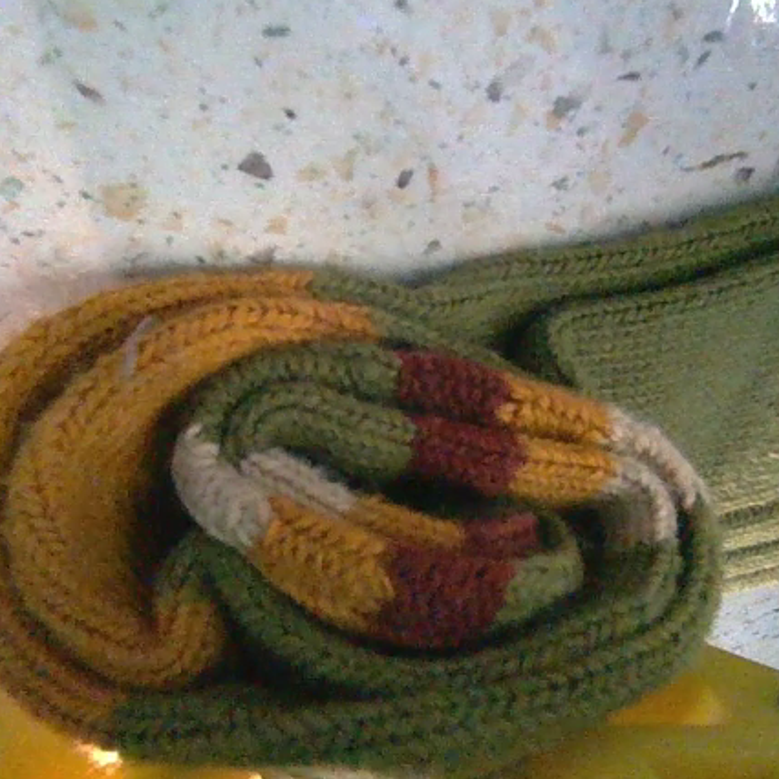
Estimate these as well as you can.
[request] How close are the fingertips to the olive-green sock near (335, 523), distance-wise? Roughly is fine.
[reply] About 4 cm from the olive-green sock near (335, 523).
